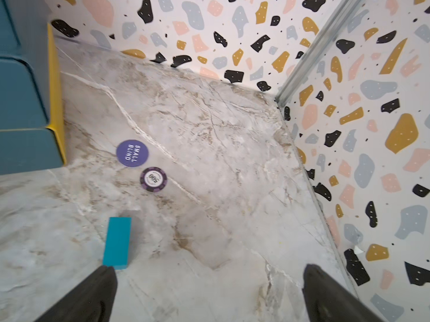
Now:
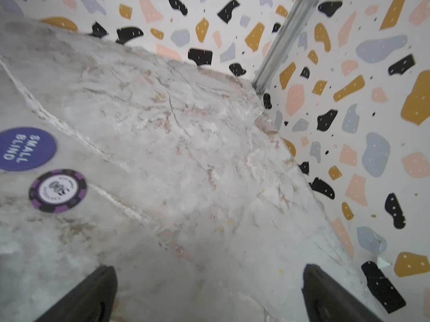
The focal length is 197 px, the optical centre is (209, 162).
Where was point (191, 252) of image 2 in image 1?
[225, 223]
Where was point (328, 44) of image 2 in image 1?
[340, 76]
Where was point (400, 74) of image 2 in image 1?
[388, 112]
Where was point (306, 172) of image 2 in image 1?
[312, 177]
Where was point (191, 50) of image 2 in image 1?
[227, 71]
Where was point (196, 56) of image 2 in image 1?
[231, 76]
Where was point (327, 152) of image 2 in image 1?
[329, 164]
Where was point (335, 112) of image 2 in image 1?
[339, 133]
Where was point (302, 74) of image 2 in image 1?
[318, 97]
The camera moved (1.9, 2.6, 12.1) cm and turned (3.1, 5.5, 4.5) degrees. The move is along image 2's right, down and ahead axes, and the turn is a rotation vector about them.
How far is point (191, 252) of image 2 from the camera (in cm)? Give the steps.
Same point in image 1: (225, 223)
Lens distortion: small, but non-square pixels can throw off triangulation
Depth by eye ≈ 18.2 cm
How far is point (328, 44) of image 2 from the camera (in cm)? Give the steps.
Same point in image 1: (340, 76)
Lens distortion: small, but non-square pixels can throw off triangulation
Depth by eye ≈ 37.2 cm
